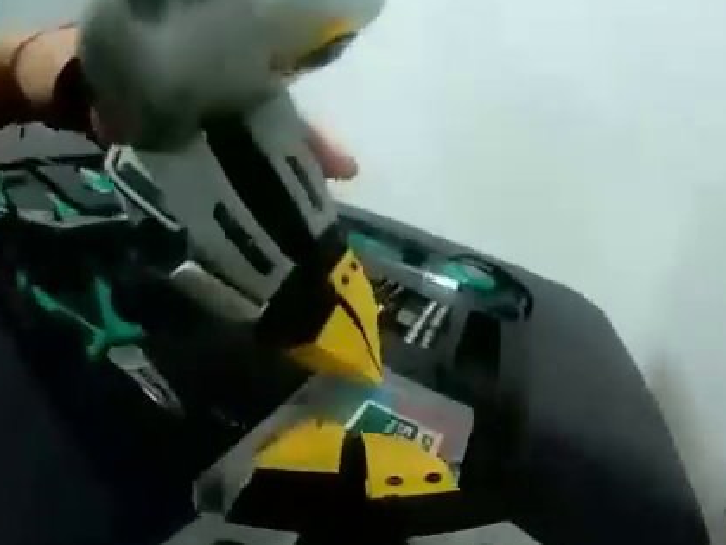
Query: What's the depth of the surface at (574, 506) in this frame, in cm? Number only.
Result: 12.4
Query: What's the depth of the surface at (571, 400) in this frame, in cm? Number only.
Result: 21.2
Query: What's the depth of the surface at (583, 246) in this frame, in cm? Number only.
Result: 56.5
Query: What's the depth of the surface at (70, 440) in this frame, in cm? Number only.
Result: 8.3
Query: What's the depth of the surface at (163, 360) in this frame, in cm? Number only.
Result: 13.9
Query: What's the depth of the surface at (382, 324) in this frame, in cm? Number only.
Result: 22.9
